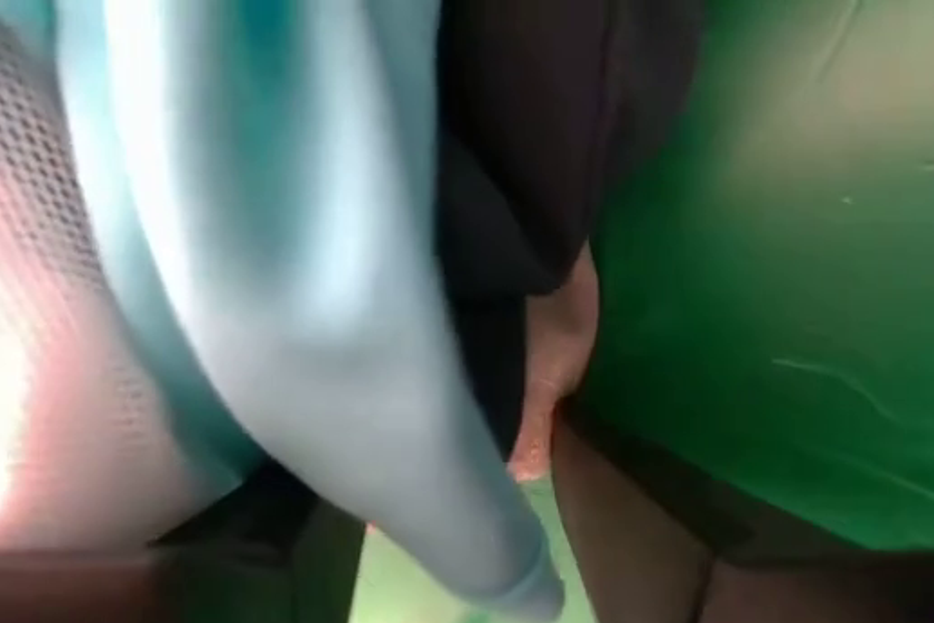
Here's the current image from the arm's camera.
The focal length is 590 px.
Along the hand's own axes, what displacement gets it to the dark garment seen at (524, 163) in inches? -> Right by 0.2 inches; up by 1.9 inches; back by 0.4 inches.
